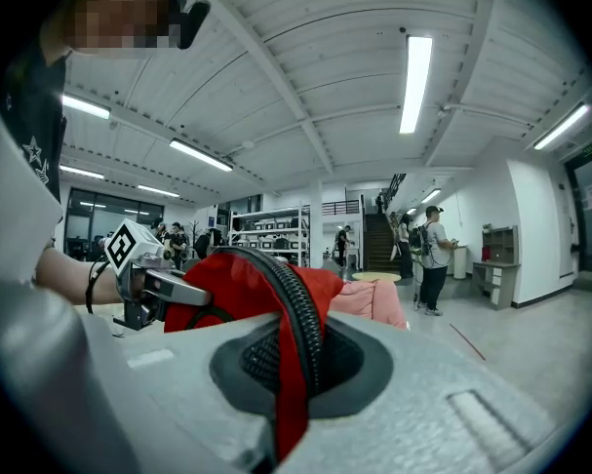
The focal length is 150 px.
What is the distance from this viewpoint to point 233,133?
2.069 meters

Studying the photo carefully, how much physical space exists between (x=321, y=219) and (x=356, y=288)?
2.521 metres

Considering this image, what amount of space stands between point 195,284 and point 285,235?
340.0cm

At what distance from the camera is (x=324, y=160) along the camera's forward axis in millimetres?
2640

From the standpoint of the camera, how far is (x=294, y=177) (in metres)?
3.585

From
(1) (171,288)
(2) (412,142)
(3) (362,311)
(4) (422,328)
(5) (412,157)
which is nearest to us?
(1) (171,288)

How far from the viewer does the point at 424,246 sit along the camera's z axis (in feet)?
5.833

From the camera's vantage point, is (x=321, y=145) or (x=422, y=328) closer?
(x=422, y=328)

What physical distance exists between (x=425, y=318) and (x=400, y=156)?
305.7 cm

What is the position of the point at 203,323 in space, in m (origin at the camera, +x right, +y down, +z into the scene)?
(-0.132, 0.122, 0.174)

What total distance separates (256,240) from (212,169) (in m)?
2.105

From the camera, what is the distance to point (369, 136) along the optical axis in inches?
80.44

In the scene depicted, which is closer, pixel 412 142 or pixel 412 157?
pixel 412 142

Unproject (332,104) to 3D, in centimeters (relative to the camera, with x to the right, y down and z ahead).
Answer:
(46.3, -176.0, 153.2)

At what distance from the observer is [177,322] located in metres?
0.168

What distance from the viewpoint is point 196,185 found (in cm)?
402.2

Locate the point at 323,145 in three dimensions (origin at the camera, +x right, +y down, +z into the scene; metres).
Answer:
(0.485, -1.658, 2.396)

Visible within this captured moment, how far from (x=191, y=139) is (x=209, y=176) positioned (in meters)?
1.516

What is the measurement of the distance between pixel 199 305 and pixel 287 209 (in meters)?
2.933

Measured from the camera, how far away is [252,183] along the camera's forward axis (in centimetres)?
368.2

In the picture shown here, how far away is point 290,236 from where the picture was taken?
3.441 metres

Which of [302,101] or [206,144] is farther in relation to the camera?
[206,144]

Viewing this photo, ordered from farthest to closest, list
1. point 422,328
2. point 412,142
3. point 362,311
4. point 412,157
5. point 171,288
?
point 412,157 → point 412,142 → point 422,328 → point 362,311 → point 171,288
